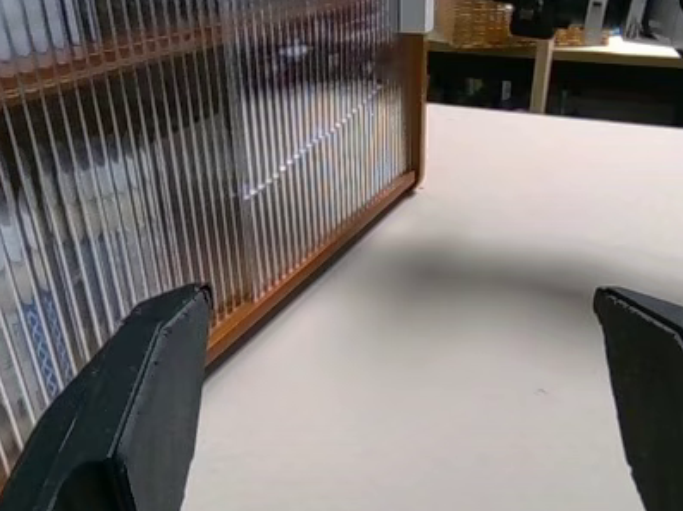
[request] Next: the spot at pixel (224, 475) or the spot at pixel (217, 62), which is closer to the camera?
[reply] The spot at pixel (224, 475).
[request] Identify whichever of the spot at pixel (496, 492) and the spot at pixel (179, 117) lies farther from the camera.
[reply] The spot at pixel (179, 117).
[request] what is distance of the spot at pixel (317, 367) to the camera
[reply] About 35.4 cm.
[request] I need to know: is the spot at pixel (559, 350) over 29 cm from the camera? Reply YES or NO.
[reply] YES.
